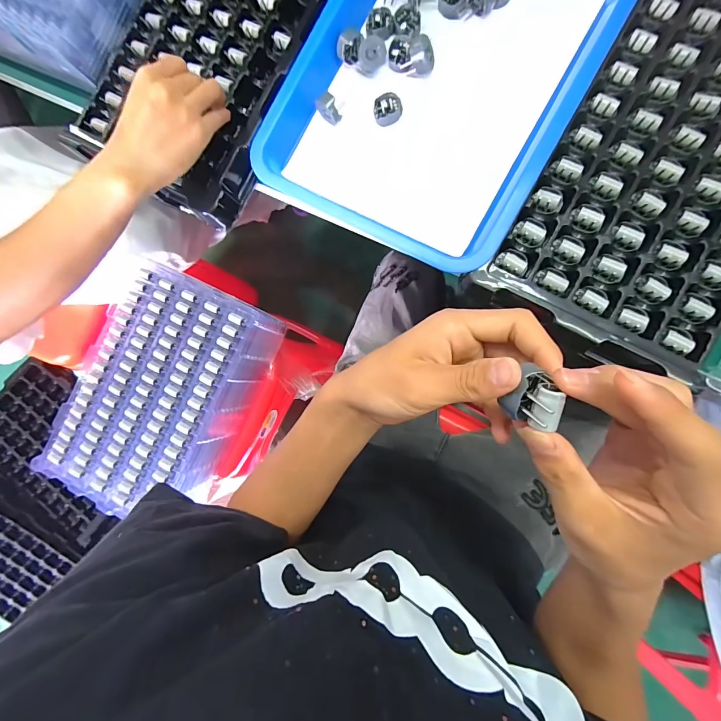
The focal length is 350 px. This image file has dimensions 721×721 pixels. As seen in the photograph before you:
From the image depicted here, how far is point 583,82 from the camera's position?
306 millimetres

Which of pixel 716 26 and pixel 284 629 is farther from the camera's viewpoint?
pixel 716 26

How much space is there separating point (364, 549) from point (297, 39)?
0.49m

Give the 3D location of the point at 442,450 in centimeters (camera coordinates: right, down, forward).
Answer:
(10.8, 12.0, 46.1)

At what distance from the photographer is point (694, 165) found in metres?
0.30

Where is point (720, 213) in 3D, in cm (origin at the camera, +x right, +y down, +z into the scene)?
(30.2, -12.3, 29.2)

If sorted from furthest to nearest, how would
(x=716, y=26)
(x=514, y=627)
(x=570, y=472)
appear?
1. (x=716, y=26)
2. (x=514, y=627)
3. (x=570, y=472)

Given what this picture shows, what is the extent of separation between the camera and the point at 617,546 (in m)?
0.17

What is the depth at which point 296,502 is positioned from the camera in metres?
0.30

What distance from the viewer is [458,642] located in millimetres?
226

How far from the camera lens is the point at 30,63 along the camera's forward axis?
40.8 centimetres

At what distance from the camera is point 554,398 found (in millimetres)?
163

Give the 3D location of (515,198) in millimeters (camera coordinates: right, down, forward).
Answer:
(139, -145, 312)

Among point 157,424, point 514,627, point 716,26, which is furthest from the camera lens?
point 157,424

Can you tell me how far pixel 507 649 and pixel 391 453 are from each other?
0.23m

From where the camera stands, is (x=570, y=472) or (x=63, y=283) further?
(x=63, y=283)

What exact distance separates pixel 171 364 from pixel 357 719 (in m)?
0.49

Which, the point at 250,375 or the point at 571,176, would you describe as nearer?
the point at 571,176

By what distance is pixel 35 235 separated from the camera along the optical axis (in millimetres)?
289

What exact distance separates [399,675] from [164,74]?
18.43 inches

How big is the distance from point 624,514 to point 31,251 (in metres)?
0.45

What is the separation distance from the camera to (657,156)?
307mm

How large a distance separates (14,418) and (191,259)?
48.0 centimetres
